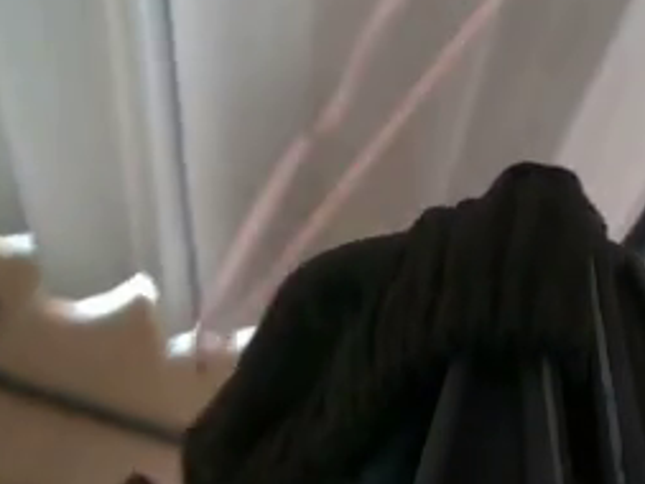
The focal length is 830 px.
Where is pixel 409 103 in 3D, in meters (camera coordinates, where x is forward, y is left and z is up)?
(0.858, -0.091, 0.142)

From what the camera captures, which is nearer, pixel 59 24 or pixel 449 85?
pixel 449 85

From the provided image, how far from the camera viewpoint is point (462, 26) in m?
0.76

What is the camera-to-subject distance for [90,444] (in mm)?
1309

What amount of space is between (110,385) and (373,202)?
0.58 meters

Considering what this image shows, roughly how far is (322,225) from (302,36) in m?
0.30

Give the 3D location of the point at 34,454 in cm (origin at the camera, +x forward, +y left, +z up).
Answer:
(129.4, 40.9, -31.2)

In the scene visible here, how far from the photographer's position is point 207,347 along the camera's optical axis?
4.622ft

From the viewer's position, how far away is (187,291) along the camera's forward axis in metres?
1.26

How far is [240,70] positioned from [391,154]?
181 mm

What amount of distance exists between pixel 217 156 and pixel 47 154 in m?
0.25

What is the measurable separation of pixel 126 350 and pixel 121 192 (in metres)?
0.31

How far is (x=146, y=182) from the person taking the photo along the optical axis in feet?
3.52

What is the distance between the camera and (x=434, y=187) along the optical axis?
964 mm

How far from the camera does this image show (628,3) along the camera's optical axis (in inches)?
25.25

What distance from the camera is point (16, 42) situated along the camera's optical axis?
0.97 metres

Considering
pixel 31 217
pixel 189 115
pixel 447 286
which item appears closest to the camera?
pixel 447 286

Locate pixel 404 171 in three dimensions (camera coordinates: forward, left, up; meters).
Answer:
(0.959, -0.096, 0.080)

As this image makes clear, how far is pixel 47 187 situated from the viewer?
117.3 centimetres

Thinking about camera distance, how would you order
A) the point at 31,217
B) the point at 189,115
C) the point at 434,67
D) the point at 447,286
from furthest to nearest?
the point at 31,217
the point at 189,115
the point at 434,67
the point at 447,286

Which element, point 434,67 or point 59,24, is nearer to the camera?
point 434,67

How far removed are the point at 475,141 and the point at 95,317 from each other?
79.2 cm

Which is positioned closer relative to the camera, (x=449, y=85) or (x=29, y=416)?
(x=449, y=85)
